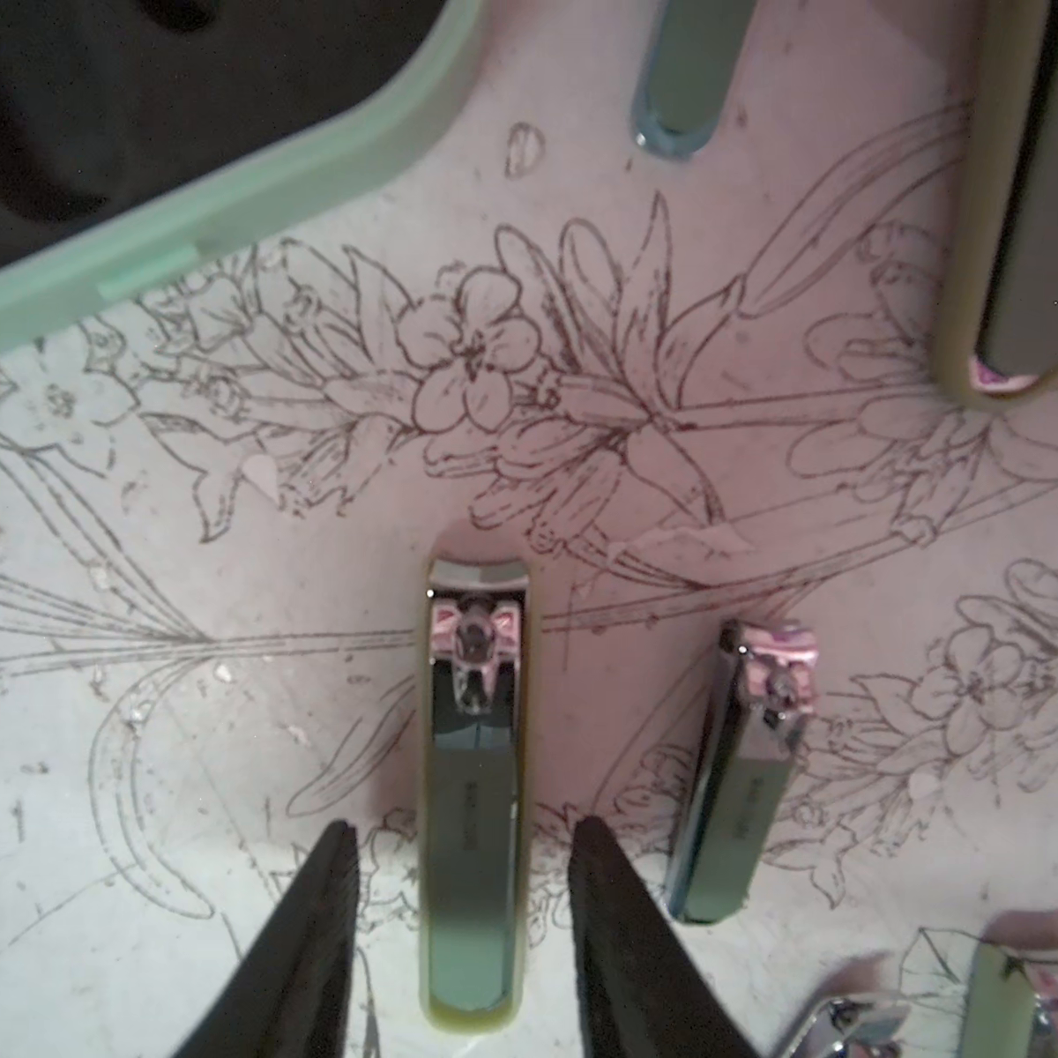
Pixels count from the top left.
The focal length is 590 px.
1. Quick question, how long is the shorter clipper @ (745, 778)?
54 mm
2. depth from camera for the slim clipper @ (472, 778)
90 mm
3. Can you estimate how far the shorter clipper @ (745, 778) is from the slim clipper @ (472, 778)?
44 mm
